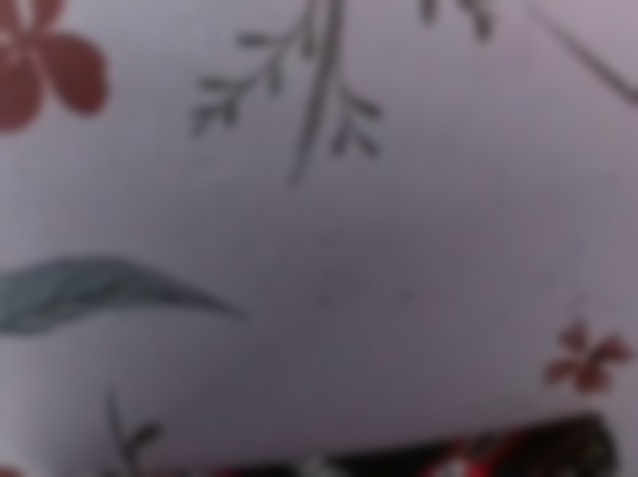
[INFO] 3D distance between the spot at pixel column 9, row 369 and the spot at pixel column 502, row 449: 58 millimetres
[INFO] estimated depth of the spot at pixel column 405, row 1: 62 millimetres
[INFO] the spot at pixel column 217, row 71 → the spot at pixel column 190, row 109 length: 4 millimetres
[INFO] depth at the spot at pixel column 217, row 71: 65 millimetres
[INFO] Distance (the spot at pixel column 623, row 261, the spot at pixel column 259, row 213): 38 millimetres
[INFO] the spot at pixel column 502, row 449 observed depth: 85 millimetres
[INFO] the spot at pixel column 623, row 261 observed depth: 75 millimetres
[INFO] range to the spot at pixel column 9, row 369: 83 millimetres
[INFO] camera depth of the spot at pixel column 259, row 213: 72 millimetres
